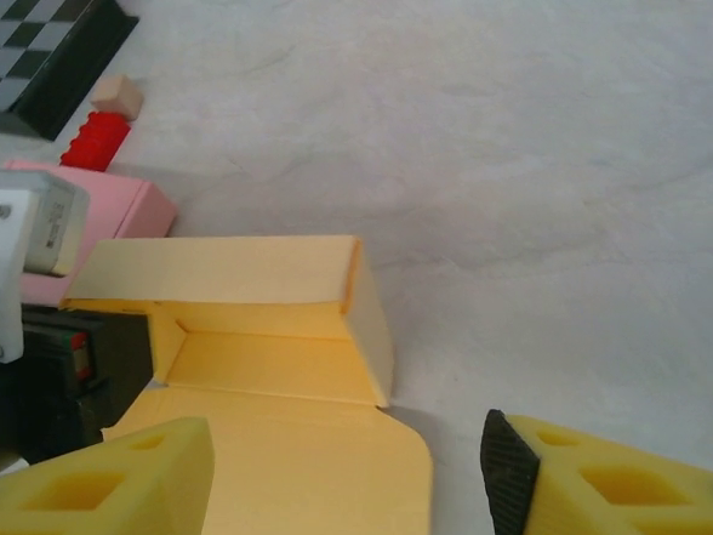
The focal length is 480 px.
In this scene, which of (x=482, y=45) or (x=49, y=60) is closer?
(x=482, y=45)

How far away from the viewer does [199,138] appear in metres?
0.415

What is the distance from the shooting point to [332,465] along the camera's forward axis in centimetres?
26.6

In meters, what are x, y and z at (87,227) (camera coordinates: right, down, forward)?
(-0.194, -0.029, 0.335)

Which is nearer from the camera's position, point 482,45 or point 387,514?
point 387,514

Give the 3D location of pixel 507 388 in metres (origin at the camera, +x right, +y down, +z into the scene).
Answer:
(0.085, 0.068, 0.270)

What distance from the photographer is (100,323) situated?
205mm

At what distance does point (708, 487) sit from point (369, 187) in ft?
0.996

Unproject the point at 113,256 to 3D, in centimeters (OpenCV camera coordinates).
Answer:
(-12.5, -0.6, 24.0)

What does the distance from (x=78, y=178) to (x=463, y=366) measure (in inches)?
12.38

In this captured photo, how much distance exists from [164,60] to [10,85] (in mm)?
148

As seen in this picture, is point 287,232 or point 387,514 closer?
point 387,514

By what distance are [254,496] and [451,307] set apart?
160 mm

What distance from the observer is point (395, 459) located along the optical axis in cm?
26.1

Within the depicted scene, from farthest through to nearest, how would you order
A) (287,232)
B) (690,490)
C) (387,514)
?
(287,232) > (387,514) > (690,490)

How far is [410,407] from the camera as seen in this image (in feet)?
0.909

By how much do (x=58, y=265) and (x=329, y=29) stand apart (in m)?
0.343

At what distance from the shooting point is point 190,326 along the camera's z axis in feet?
0.975

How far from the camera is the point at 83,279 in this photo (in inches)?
9.24

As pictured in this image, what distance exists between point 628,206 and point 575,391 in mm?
124

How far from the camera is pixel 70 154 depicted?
0.409 m

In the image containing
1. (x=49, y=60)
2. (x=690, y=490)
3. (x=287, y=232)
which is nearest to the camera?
(x=690, y=490)

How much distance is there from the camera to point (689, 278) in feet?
0.904
